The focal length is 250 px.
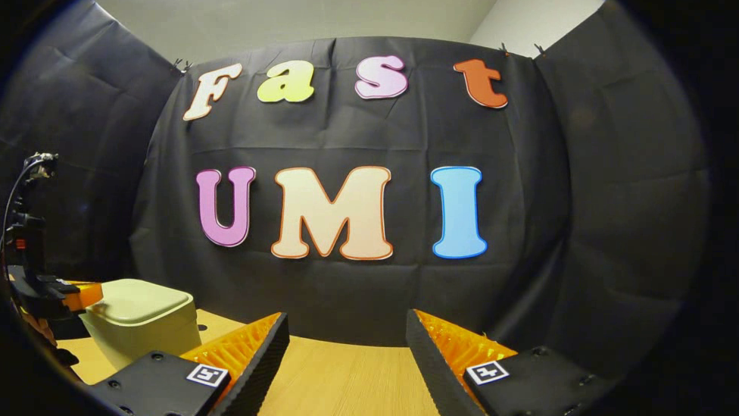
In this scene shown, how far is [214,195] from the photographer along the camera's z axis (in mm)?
748

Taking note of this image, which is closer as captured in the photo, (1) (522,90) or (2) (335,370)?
(2) (335,370)

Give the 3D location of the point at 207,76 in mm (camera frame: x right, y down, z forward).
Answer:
(-810, -768, 843)

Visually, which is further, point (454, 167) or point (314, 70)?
point (314, 70)

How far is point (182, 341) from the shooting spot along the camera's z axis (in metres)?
0.26

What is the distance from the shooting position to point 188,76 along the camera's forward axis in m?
0.87

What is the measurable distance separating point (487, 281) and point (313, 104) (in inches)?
34.92

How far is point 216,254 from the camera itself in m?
0.72

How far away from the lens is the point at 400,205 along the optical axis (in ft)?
2.29

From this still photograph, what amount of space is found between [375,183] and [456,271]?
386 millimetres

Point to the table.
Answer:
(349, 394)

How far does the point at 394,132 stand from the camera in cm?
73.3

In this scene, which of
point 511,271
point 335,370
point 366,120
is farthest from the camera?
point 366,120

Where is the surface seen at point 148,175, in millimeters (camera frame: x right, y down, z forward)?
(-1075, -178, 792)

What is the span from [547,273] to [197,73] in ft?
6.30

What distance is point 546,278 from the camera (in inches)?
25.06

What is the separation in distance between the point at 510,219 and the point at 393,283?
16.69 inches

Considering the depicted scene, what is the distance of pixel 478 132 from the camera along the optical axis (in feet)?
2.31
